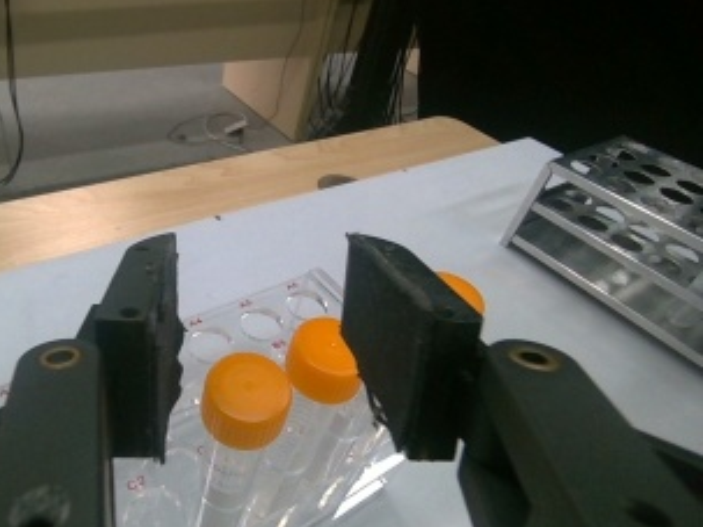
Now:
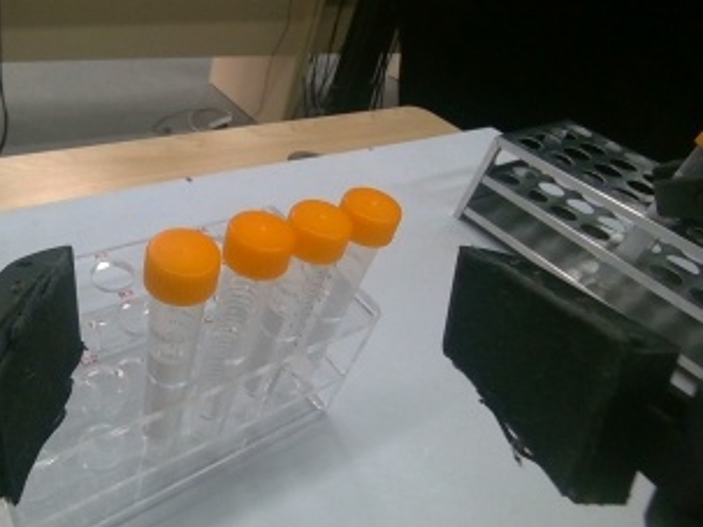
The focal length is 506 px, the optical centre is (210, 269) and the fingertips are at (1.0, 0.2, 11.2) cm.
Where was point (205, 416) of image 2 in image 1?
[261, 516]
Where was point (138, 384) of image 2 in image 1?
[191, 498]
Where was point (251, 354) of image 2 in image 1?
[312, 462]
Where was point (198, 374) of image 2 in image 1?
[256, 491]
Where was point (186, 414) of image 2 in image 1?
[242, 524]
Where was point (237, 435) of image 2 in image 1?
[295, 521]
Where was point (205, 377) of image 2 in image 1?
[263, 488]
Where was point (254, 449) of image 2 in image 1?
out of view
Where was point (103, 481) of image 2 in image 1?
out of view
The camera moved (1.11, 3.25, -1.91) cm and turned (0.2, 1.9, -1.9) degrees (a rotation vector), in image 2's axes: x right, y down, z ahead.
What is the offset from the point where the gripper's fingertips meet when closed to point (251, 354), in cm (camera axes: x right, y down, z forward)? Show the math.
In image 1: (312, 462)
Lens distortion: small
Corrected for the turn = (312, 462) rotated by (-0.2, -1.9, 1.9) degrees = (288, 466)
Disparity in y = 466 - 354 = 112 px
Pixels from centre = 466 - 269 = 197 px
Depth = (focal length * move down - pixels from centre * move ahead) / disparity = (506 * 3.25 - 197 * (-1.91)) / 112 = (1644.5 - (-376.27)) / 112 = 2020.77 / 112 = 18.0 cm
Right of the camera = (x - centre x) * depth / focal length = (251 - 210) * 18.0 / 506 = 1.5 cm
Down from the camera = (y - centre y) * depth / focal length = (354 - 269) * 18.0 / 506 = 3.0 cm
From the fingertips = (right, down, depth) - fingertips = (1.5, 3.0, 18.0) - (1.0, 0.2, 11.2) = (0.5, 2.8, 6.8) cm
Would the fingertips close on that exact spot? no
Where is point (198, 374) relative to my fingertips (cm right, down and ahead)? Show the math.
In image 1: (256, 491)
Lens distortion: small
Corrected for the turn = (256, 491) rotated by (-0.2, -1.9, 1.9) degrees = (232, 494)
Disparity in y = 494 - 374 = 120 px
Pixels from centre = 494 - 269 = 225 px
Depth = (focal length * move down - pixels from centre * move ahead) / disparity = (506 * 3.25 - 225 * (-1.91)) / 120 = (1644.5 - (-429.75)) / 120 = 2074.25 / 120 = 17.3 cm
Right of the camera = (x - centre x) * depth / focal length = (198 - 210) * 17.3 / 506 = -0.4 cm
Down from the camera = (y - centre y) * depth / focal length = (374 - 269) * 17.3 / 506 = 3.6 cm
From the fingertips = (right, down, depth) - fingertips = (-0.4, 3.6, 17.3) - (1.0, 0.2, 11.2) = (-1.4, 3.4, 6.1) cm
Would the fingertips close on that exact spot? no
